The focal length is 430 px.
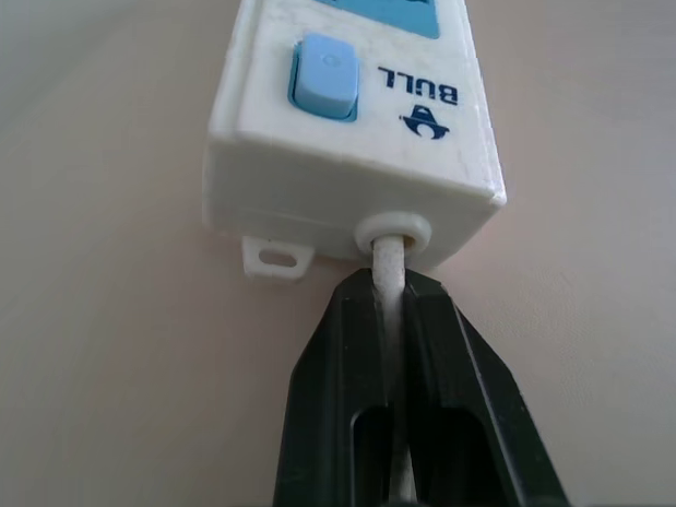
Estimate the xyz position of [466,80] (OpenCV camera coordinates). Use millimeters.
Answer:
(30, -41, 100)

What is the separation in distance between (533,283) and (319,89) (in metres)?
0.077

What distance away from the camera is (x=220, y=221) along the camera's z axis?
0.090 metres

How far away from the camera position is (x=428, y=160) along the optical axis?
8.3 centimetres

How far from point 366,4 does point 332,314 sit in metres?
0.073

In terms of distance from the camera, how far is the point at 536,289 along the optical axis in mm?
114

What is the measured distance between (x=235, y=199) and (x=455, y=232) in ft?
0.148

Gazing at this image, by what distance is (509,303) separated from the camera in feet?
0.365

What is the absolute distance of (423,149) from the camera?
0.084 meters

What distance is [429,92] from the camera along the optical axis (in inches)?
3.69

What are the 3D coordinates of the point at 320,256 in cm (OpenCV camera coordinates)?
(-0.4, 0.1, 9.9)

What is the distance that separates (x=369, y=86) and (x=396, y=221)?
0.028 metres

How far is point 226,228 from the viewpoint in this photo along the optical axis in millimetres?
92

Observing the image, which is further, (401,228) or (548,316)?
(548,316)

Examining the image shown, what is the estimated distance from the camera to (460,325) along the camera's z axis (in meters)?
0.073

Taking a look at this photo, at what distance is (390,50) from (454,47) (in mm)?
20

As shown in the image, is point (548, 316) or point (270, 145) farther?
point (548, 316)

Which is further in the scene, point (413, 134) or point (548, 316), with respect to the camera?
point (548, 316)

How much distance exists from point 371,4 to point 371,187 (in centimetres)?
4.9

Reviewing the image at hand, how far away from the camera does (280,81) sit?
8.1 cm

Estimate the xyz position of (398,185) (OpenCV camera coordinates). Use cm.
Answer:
(1.1, -1.3, 8.2)
